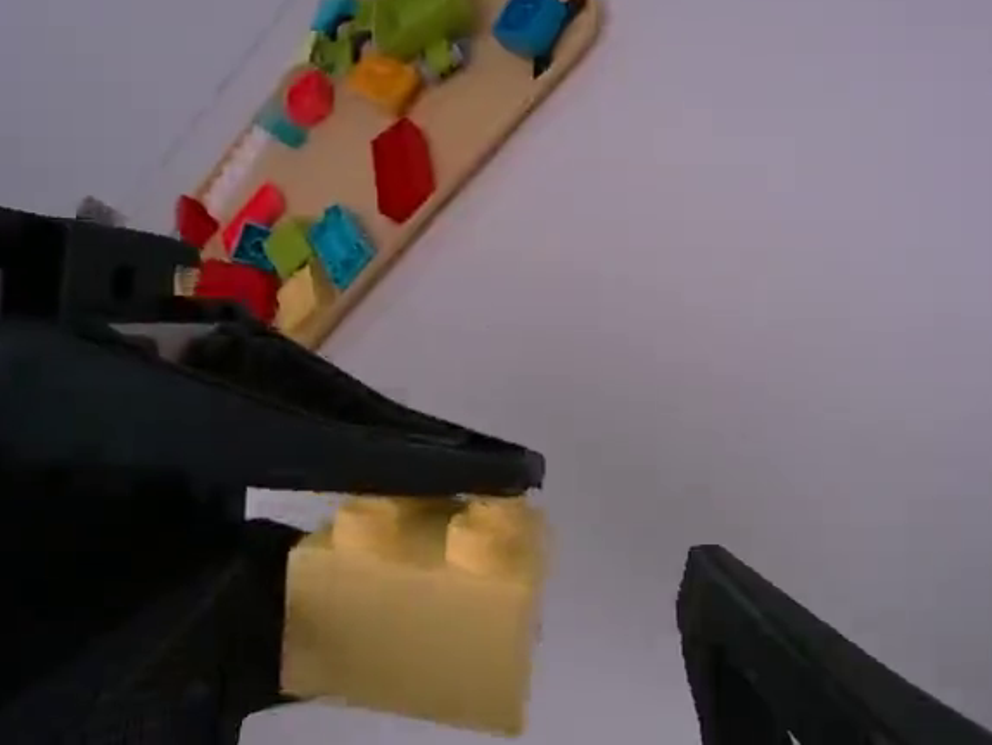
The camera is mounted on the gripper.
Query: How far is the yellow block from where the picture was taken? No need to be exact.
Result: Maybe 0.09 m.
